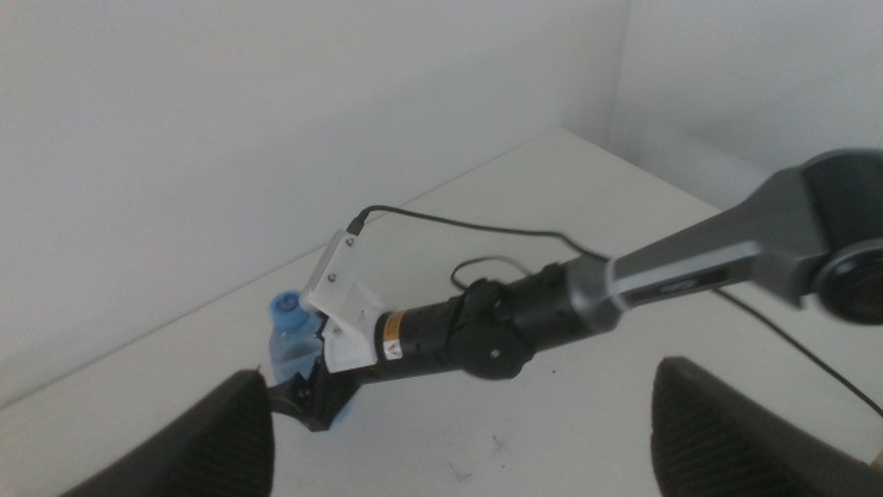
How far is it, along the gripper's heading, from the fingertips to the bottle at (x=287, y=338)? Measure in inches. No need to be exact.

14

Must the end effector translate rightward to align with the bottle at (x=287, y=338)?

no

